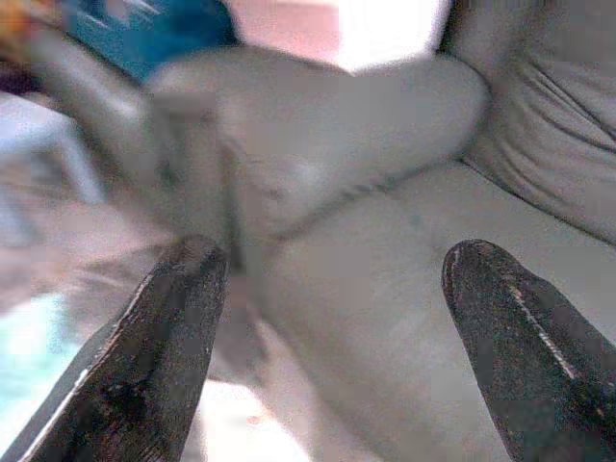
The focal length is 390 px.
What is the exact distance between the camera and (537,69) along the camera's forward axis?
2.517 ft

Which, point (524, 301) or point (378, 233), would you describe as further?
point (378, 233)

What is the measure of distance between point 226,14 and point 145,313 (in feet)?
3.150

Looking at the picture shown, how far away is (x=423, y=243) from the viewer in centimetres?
64.3

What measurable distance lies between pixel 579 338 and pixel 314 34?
77.4 cm

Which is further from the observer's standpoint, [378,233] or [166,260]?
[378,233]

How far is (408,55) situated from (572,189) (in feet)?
1.449

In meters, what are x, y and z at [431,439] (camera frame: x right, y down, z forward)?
(0.147, 0.257, 0.480)

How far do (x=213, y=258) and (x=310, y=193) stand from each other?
1.698ft

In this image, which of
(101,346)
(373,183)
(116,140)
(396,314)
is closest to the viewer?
(101,346)

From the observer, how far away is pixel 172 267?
0.080 metres

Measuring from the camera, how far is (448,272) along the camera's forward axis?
0.357 ft

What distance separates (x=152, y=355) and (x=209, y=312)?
2.2 centimetres

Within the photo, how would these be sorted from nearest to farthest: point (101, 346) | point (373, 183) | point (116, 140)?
point (101, 346), point (373, 183), point (116, 140)

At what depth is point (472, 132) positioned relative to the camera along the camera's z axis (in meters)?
0.890

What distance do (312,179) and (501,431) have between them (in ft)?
1.766

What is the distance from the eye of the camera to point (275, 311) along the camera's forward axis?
682 millimetres

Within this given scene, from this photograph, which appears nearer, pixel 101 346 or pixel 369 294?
pixel 101 346

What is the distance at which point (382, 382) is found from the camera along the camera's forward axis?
517mm

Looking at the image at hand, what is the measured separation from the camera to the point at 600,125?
0.698 m

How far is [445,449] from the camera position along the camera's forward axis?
1.539 feet

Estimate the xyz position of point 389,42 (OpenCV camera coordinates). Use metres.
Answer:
(0.158, -0.385, 0.799)

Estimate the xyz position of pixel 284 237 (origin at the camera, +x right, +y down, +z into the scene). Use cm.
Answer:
(-4.4, 1.1, 63.1)
